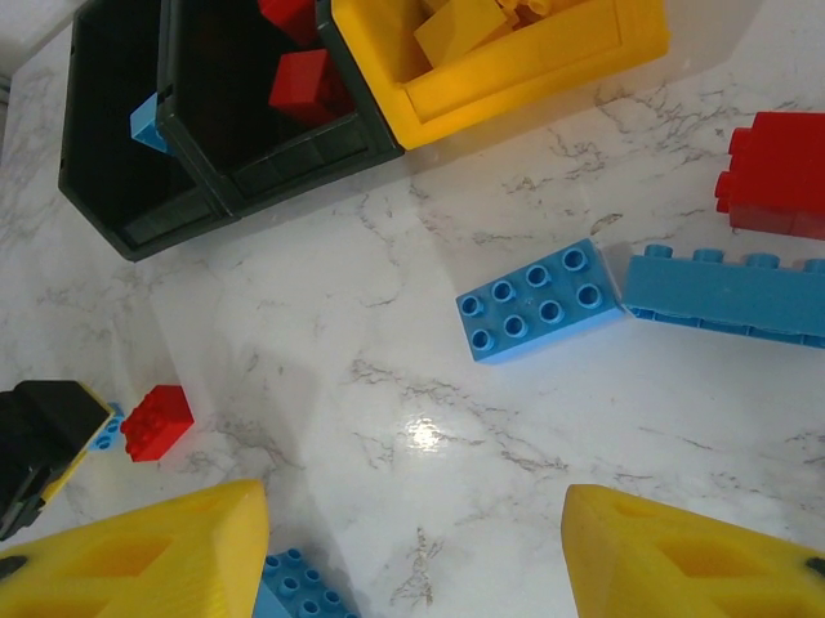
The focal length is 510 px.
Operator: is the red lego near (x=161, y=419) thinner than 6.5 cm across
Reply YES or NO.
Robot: YES
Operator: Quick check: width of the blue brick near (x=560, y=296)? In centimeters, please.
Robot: 3.3 cm
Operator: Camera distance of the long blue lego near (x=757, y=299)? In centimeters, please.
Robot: 16.0 cm
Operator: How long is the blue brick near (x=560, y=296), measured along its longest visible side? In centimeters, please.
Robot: 6.3 cm
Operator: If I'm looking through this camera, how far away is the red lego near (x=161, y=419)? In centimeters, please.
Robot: 33.6 cm
